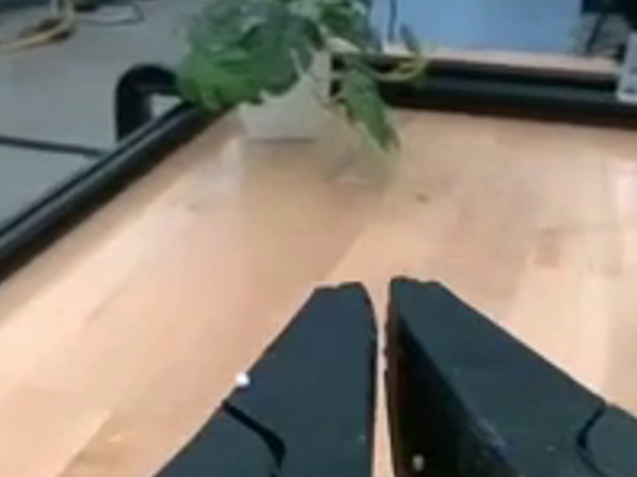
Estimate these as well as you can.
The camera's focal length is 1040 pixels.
| distance pixel (520, 363) to pixel (91, 276) (millimetres) | 484 |
| camera-to-pixel (30, 158) distance (millimetres) | 2902 |
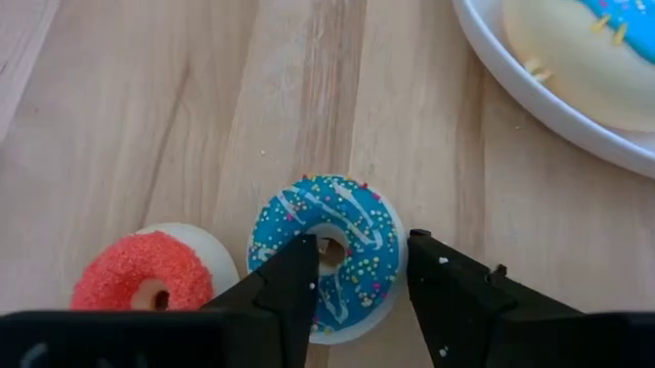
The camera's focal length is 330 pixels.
| distance pixel (75, 79) to pixel (125, 38) (millimetres) | 23 |
| camera-to-pixel (46, 236) distance (millimetres) | 104 |
